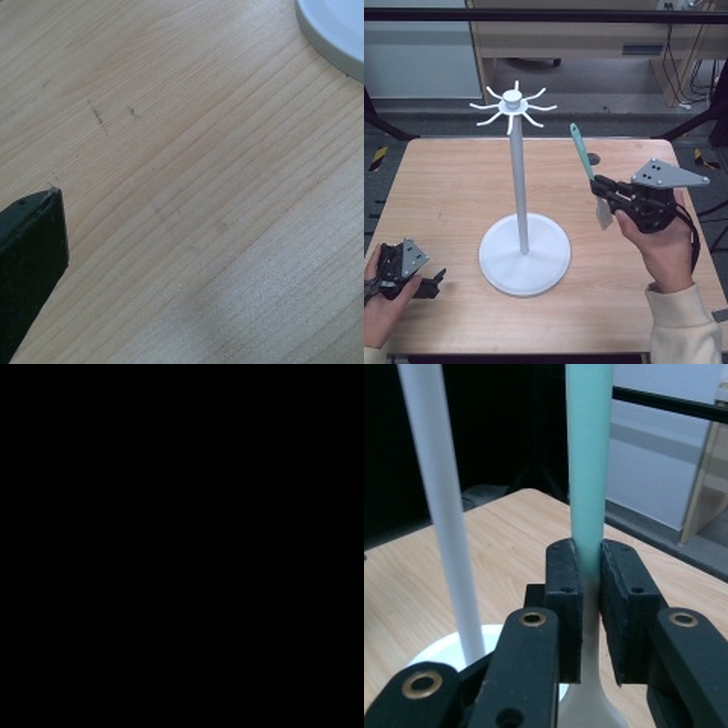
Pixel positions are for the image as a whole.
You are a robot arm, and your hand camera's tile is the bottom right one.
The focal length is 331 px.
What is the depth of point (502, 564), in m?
0.54
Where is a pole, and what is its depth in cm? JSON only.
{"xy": [438, 493], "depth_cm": 18.6}
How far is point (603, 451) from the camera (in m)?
0.09
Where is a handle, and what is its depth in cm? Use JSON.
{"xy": [589, 456], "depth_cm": 8.5}
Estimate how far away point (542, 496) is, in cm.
73.8
